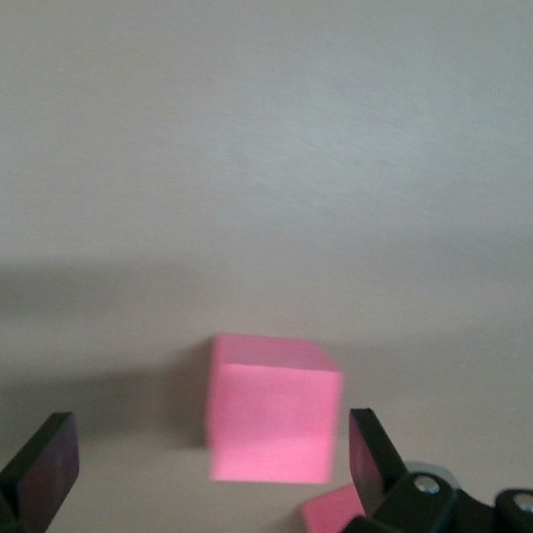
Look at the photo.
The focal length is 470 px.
Prompt: Determine the left-right offset of the pink block near <274, 386> from the fingertips. (in metres)
Response: Right 0.026 m.

Prompt: Determine if the end effector, advanced 0.1 m along its pointing direction, would still be short of the pink block near <274, 386>. Reply YES or NO.
Response: NO.

